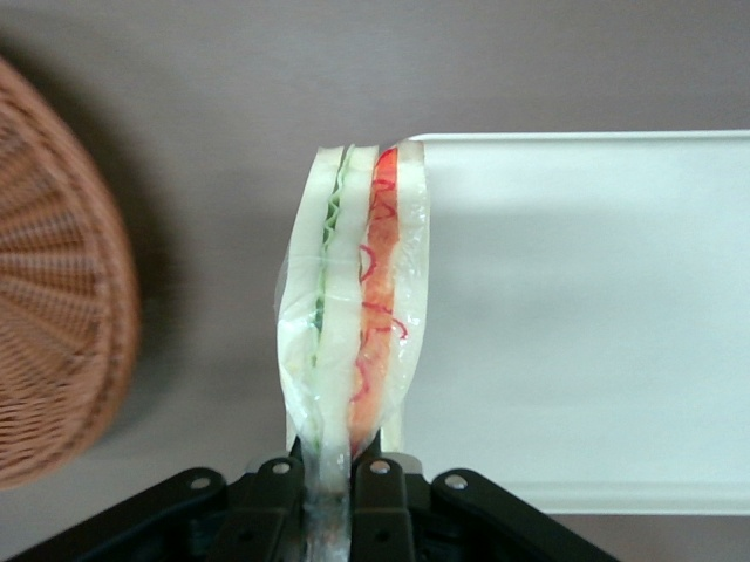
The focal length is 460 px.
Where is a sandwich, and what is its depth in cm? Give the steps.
Location: (352, 305)
Edge pixels: (277, 348), (419, 354)
Apparent size = √((419 − 277)² + (354 − 348)²) = 142 px
Actual size ≈ 4.4 cm
Depth = focal length × actual size / apparent size = 460 × 4.4 / 142 = 14.3 cm
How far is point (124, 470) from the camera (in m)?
0.343
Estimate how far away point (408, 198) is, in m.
0.164
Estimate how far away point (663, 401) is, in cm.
31.2
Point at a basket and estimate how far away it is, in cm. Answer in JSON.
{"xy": [59, 305], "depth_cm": 28.8}
